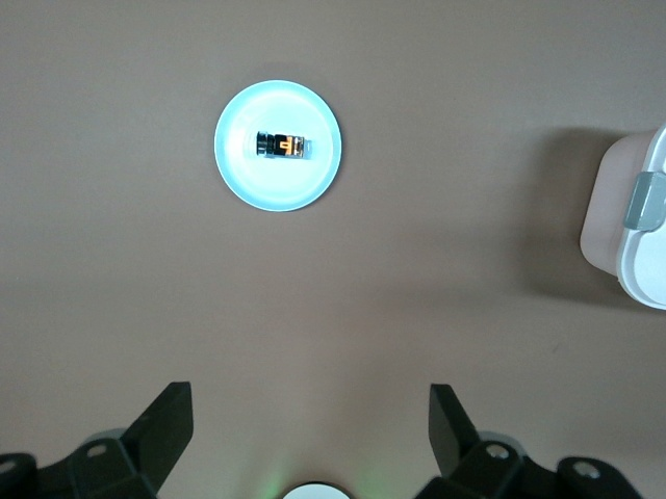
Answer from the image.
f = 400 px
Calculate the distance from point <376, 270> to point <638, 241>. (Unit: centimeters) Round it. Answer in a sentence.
It comes to 33 centimetres.

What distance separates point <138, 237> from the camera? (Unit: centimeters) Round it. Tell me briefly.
About 63 centimetres from the camera.

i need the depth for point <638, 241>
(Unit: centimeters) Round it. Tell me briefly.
Looks like 46 centimetres.

